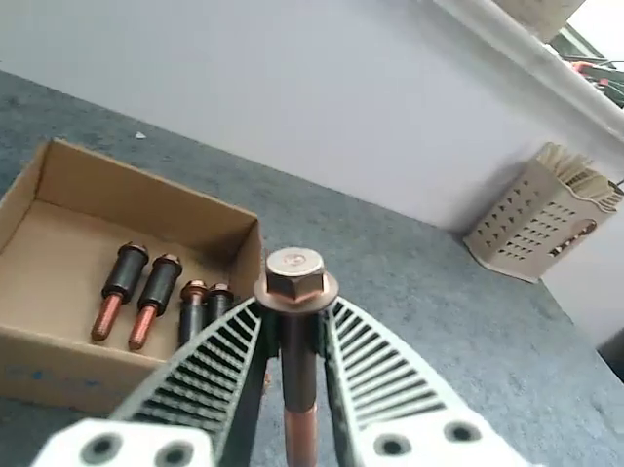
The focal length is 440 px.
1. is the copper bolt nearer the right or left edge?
left
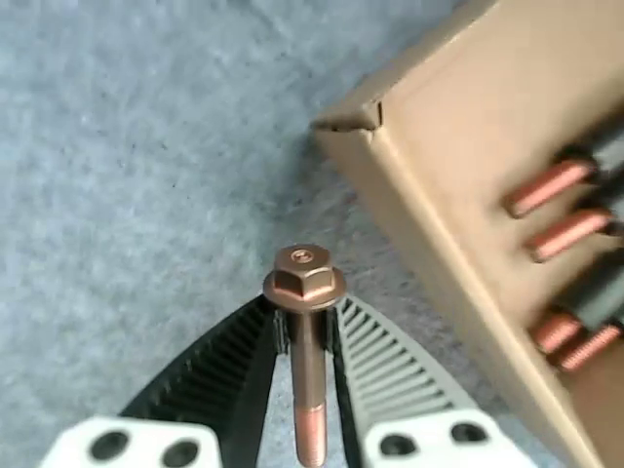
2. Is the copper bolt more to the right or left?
right
